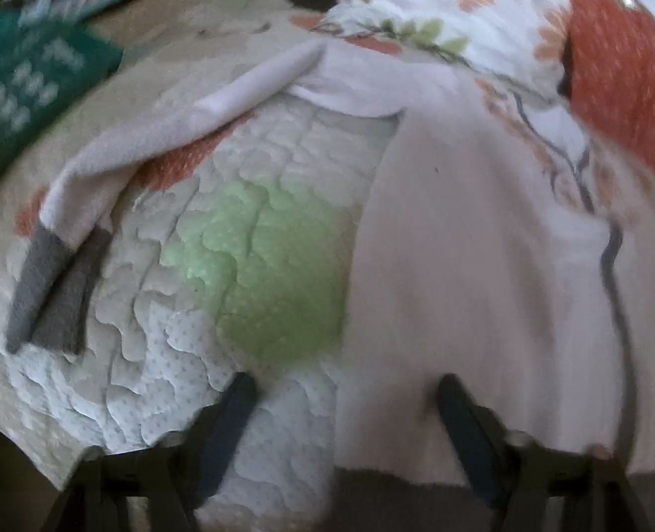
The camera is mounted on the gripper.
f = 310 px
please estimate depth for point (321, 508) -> 97 millimeters from the camera.
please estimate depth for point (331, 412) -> 115 millimeters from the camera.
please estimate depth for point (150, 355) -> 114 millimeters from the camera.
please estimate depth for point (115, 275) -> 129 millimeters from the camera.
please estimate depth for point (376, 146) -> 217 millimeters from the camera.
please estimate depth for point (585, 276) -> 163 millimeters from the camera.
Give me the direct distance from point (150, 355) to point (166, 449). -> The distance is about 62 millimeters.
